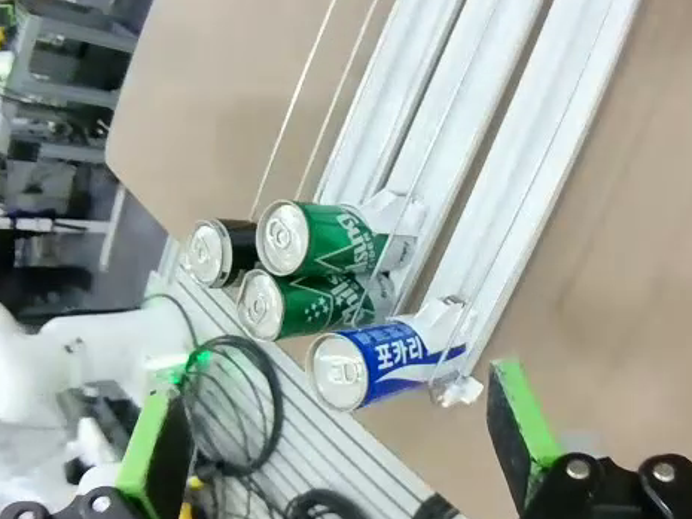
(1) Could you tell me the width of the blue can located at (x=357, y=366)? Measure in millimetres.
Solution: 49 mm
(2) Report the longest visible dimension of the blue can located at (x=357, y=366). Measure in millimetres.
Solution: 89 mm
